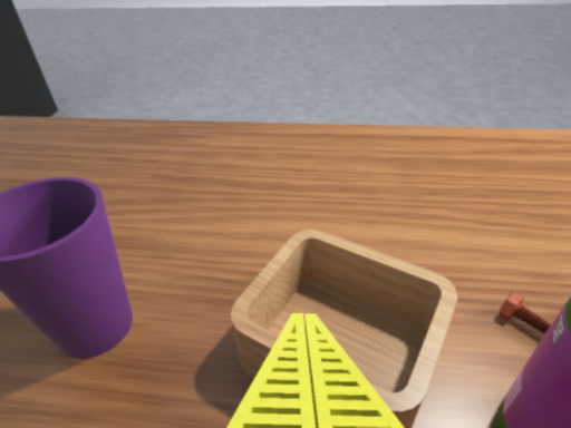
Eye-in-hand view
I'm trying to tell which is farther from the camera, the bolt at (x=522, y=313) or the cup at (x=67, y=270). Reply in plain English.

The bolt, it's more distant.

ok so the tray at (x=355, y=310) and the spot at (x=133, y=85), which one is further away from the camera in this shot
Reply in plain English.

My answer is the spot at (x=133, y=85).

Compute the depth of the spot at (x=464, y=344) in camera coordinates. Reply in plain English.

240 mm from the camera.

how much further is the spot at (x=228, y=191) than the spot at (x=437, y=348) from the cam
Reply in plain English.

Around 181 mm deeper.

